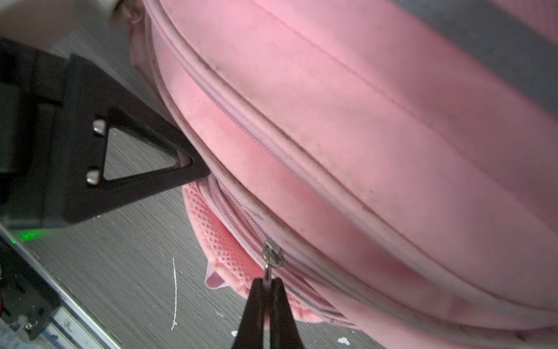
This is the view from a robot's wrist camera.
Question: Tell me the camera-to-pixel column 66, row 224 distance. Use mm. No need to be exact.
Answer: 85 mm, roughly.

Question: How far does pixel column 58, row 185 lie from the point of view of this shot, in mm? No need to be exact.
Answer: About 85 mm.

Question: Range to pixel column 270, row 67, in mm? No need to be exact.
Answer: 65 mm.

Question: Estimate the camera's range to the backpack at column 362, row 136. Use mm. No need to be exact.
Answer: Roughly 60 mm from the viewpoint.

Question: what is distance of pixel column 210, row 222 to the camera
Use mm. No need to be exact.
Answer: Maybe 156 mm.

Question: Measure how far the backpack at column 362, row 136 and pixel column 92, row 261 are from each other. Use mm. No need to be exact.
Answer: approx 296 mm

